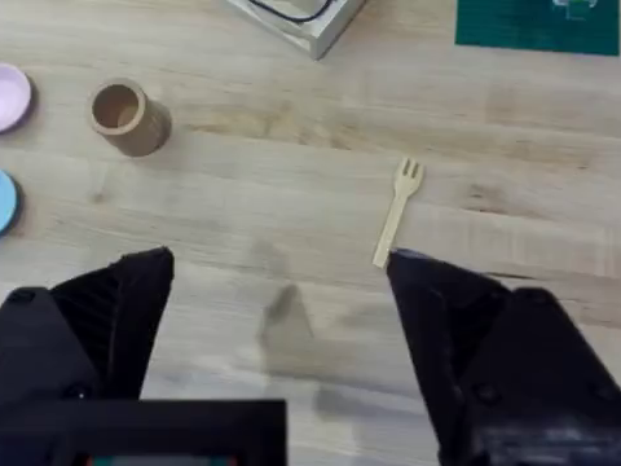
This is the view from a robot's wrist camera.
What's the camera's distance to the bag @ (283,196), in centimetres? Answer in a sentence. I can't spot any bag.
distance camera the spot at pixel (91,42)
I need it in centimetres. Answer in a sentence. The spot at pixel (91,42) lies at roughly 50.2 cm from the camera.
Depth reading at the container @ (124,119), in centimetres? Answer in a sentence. The depth of the container @ (124,119) is 46.2 cm.
